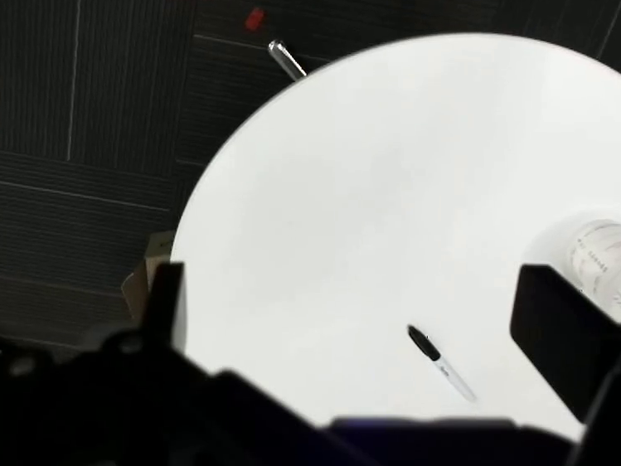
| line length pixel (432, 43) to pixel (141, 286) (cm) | 96 |
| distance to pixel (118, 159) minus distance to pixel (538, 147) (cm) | 69 |
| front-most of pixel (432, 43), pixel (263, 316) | pixel (432, 43) |
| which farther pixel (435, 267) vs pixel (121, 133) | pixel (121, 133) |
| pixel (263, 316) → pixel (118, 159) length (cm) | 77 |
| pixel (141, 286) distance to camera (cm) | 135 |
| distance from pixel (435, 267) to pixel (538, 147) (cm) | 16 |
